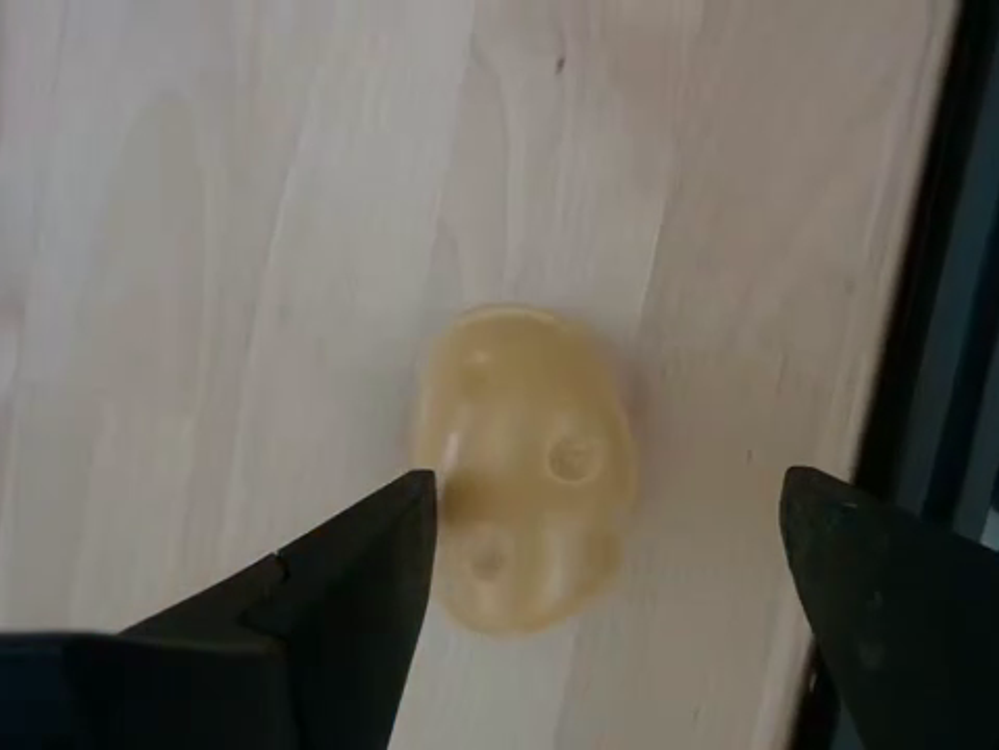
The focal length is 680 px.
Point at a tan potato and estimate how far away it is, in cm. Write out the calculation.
Pixel: (521, 434)
Endpoints: (498, 307), (552, 621)
Apparent size = √((552 - 498)² + (621 - 307)²) = 319 px
Physical size ≈ 5.5 cm
Distance from the camera = focal length × physical size / apparent size = 680 × 5.5 / 319 = 11.7 cm
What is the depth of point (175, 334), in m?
0.145
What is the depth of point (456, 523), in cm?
11.1
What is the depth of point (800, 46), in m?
0.130
